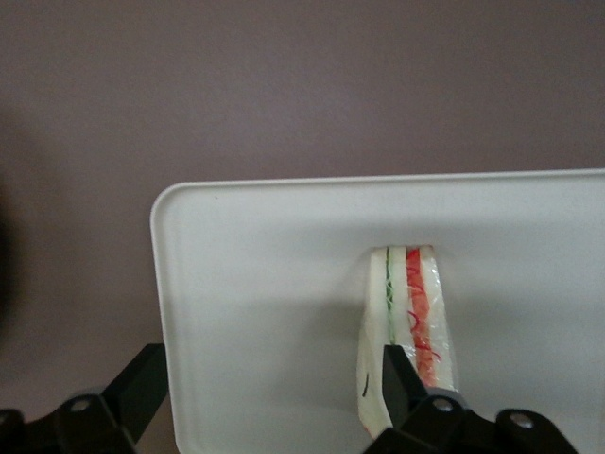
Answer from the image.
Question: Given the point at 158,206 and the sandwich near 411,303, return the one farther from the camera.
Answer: When the point at 158,206 and the sandwich near 411,303 are compared by camera distance, the farther is the point at 158,206.

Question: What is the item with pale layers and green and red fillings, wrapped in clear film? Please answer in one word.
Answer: Sandwich

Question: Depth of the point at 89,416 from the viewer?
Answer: By my estimate, the point at 89,416 is 9.9 centimeters from the camera.

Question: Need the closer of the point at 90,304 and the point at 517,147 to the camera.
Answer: Of the point at 90,304 and the point at 517,147, the lower depth value goes to the point at 517,147.

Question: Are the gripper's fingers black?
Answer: Yes, they are black.

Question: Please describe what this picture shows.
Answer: The picture shows a wrapped sandwich on a white tray set upon a brownish surface, with two black gripper fingers at the lower edge.

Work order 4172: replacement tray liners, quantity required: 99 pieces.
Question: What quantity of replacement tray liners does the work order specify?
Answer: The work order specifies 99 pieces.

